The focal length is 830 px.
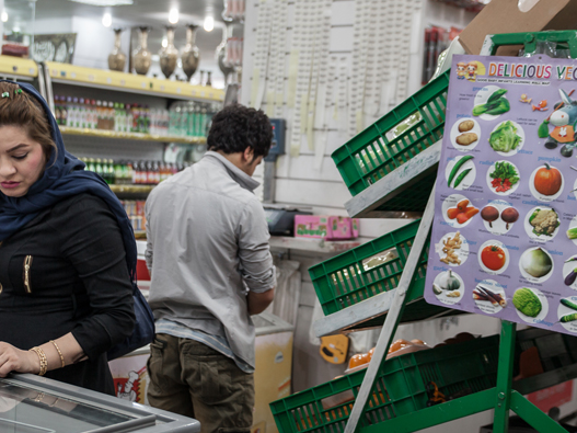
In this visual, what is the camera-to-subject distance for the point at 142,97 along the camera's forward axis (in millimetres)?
7471

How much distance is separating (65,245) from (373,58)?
279cm

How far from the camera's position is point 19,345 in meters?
1.98

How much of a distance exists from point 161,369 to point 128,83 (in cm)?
396

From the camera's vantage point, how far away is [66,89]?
22.6 ft

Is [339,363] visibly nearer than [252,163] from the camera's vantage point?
No

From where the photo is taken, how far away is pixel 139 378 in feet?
12.2

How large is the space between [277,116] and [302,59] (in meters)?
0.35

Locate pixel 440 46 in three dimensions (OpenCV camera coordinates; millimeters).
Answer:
(766, -859, 4282)

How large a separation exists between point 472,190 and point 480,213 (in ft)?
0.23

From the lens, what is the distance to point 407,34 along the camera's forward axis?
170 inches

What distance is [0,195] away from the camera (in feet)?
6.84

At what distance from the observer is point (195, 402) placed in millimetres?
3188

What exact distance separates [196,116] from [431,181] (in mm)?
5096

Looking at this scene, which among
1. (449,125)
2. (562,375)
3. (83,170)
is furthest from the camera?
(562,375)

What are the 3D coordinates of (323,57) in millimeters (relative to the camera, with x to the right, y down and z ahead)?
(189, -871, 4587)

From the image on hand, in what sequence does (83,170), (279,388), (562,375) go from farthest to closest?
(279,388) → (562,375) → (83,170)

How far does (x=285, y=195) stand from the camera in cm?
478

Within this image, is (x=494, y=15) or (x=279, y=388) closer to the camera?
(x=494, y=15)

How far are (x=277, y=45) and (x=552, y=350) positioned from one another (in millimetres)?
2419

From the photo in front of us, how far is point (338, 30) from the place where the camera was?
4540 mm

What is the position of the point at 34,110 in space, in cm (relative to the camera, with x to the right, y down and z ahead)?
(-61, -25, 194)
